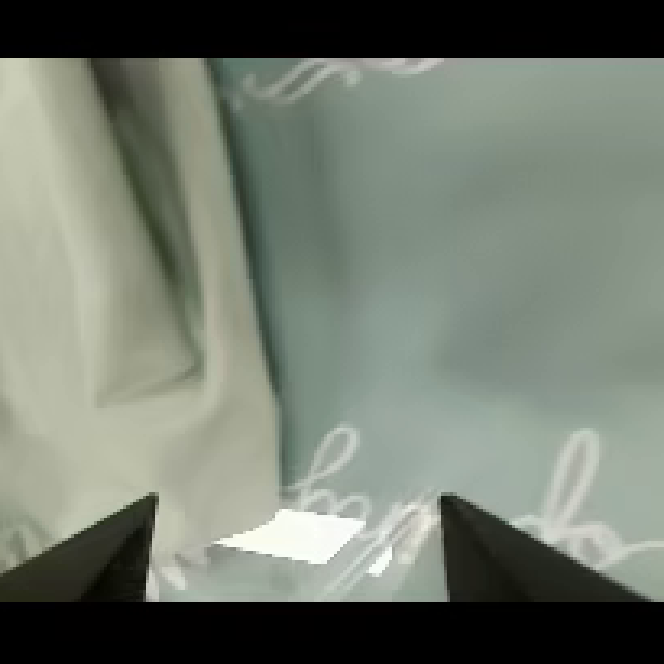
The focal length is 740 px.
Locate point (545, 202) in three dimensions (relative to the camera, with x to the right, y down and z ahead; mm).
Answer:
(47, -28, 167)

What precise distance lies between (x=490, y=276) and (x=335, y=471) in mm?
79

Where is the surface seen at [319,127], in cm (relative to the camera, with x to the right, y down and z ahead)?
(-0.3, -5.2, 19.3)

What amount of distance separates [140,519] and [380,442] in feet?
0.237

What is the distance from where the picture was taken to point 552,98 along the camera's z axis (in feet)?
0.529

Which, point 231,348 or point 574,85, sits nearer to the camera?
point 574,85

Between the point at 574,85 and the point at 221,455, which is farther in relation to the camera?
the point at 221,455

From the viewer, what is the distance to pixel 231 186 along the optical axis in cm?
21.0

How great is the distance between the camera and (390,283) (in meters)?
0.193

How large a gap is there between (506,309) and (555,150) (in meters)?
0.038

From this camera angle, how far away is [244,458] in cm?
23.2

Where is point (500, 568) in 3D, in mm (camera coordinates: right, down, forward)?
(35, 49, 155)

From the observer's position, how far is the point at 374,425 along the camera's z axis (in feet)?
0.691

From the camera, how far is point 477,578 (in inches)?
6.59

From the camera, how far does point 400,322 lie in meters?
0.195

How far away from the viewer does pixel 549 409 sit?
183mm

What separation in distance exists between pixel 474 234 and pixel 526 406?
44mm

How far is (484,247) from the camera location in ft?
0.586

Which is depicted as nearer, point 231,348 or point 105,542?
point 105,542

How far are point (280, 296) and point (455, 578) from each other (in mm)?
90

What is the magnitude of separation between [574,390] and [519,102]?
67 millimetres
